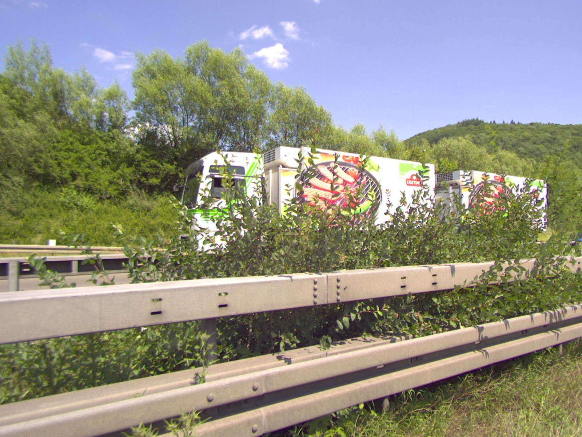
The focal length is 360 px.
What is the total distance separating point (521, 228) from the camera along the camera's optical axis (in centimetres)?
343

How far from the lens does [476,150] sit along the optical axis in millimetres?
37791

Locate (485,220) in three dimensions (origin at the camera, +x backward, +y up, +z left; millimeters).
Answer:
(-3740, -16, -2048)

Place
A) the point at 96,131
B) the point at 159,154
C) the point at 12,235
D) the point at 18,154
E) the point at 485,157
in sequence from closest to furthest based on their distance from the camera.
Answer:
the point at 12,235
the point at 18,154
the point at 96,131
the point at 159,154
the point at 485,157

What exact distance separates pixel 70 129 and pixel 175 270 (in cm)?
2486

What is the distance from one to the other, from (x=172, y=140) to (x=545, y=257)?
2692 cm

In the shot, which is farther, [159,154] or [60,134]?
[159,154]

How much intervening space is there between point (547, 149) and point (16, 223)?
212ft

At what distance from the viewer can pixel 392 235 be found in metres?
3.12

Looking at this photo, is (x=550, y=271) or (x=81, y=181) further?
(x=81, y=181)

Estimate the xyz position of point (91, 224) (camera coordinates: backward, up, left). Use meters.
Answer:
(-19.63, -0.31, 10.79)

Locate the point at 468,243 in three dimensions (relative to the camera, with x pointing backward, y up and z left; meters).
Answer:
(-3.15, -0.22, -1.58)

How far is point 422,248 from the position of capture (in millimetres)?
2951

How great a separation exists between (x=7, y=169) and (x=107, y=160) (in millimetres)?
5304

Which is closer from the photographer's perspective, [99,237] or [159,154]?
[99,237]

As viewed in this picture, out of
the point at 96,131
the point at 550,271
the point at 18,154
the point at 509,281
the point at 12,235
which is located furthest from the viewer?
the point at 96,131

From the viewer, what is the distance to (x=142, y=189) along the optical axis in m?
24.4

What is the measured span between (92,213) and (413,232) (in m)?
21.3

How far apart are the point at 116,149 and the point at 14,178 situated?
6.63 m

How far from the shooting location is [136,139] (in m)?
26.7

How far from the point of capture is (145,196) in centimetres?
2364

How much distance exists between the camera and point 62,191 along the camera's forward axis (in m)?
20.7

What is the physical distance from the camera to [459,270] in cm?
284
